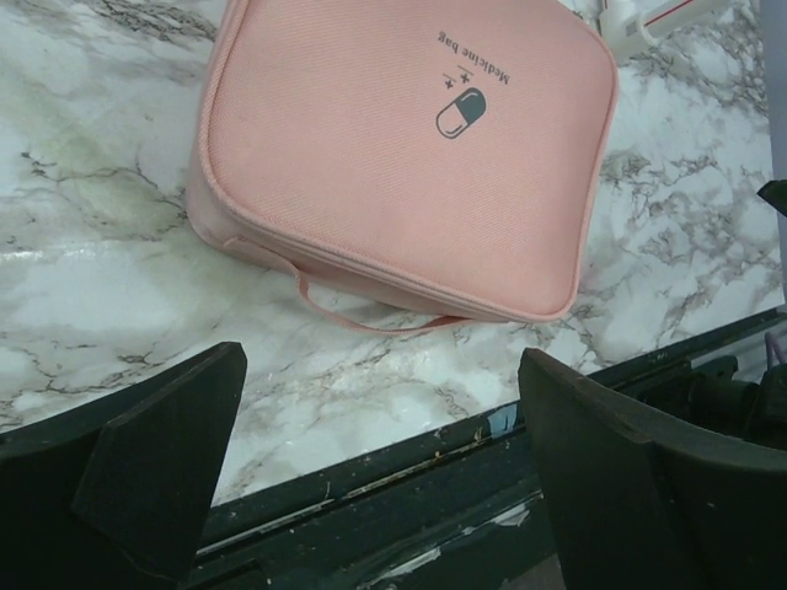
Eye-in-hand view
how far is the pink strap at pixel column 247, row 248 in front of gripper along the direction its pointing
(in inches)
4 in
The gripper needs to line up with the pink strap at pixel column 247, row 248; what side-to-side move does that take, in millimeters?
Left by 75 mm
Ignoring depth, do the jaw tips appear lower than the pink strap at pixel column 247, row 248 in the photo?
Yes
